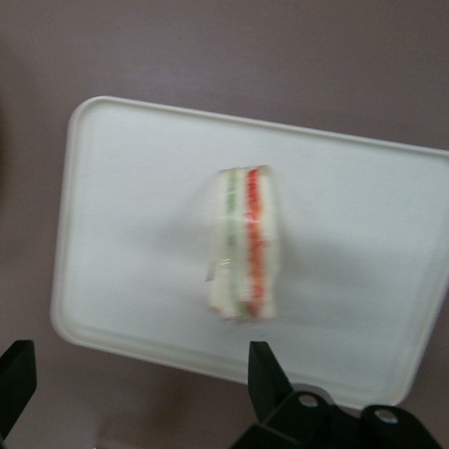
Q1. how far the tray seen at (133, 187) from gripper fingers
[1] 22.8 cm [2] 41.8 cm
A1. 1

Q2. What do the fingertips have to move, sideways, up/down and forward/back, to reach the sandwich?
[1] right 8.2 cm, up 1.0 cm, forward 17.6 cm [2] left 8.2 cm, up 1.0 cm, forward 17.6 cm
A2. 1

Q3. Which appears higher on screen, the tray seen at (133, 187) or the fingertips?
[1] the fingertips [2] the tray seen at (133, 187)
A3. 2

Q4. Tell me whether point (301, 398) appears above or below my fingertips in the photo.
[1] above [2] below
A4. 2

